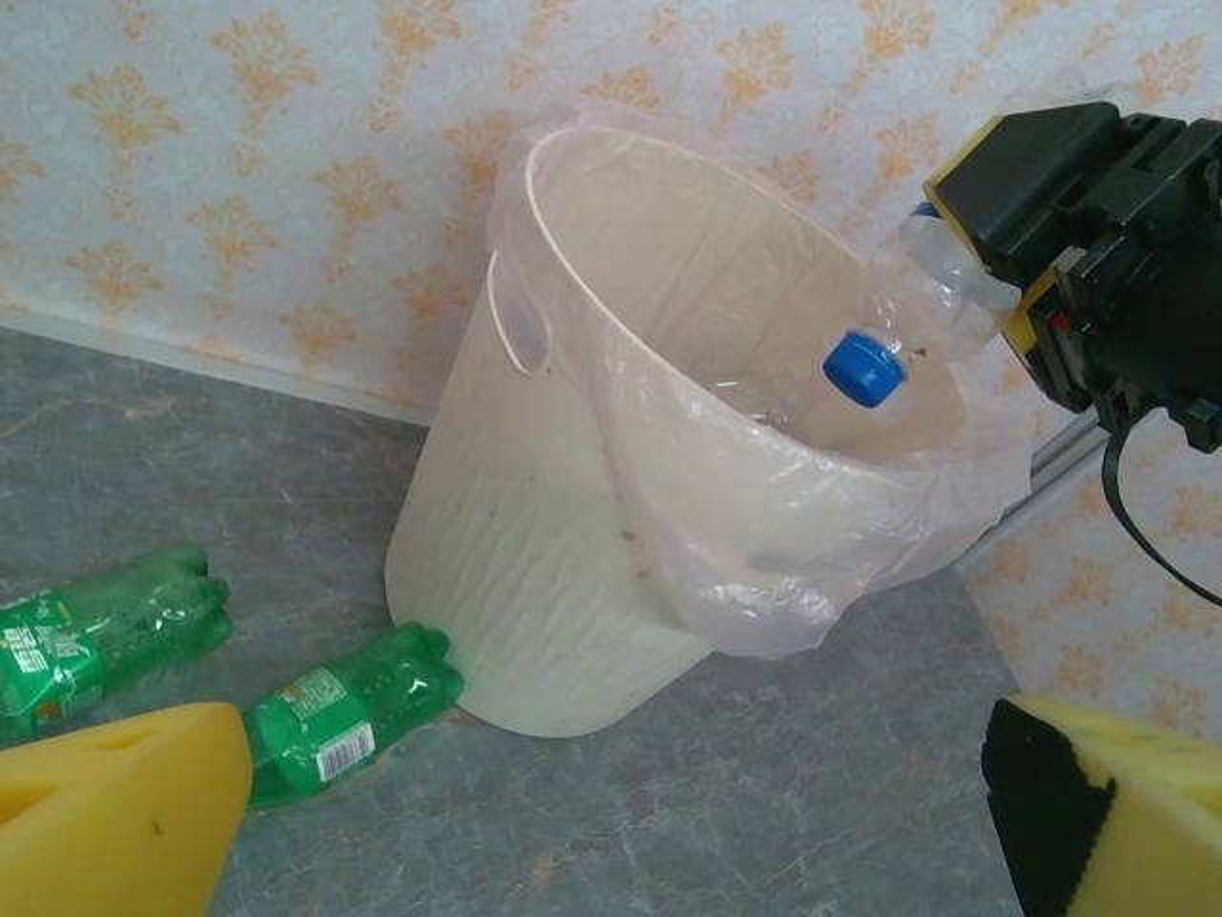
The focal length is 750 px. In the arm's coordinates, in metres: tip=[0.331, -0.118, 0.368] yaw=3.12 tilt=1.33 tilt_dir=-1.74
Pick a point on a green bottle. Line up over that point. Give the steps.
Green bottle: pixel (325, 726)
Going straight down, the gripper lands: below the picture
Error right in the picture ≈ -0.002 m
Error up in the picture ≈ 0.141 m
Picture right, in the arm's axes = (cos(yaw), sin(yaw)) = (cos(3.12), sin(3.12)) = (-1.000, 0.022)
Picture up, in the arm's axes = (-sin(yaw), cos(yaw)) = (-0.022, -1.000)
Move = error right × picture right + error up × picture up = -0.002 × (-1.000, 0.022) + 0.141 × (-0.022, -1.000) = (-0.001, -0.141) m
Goal = tip + move = (0.331, -0.118) + (-0.001, -0.141) = (0.330, -0.259) m
Length of the move = √((-0.001)² + (-0.141)²) = 0.141 m
Lined up before moving (within 0.02 m)? 0.141 ≥ 0.02, so no
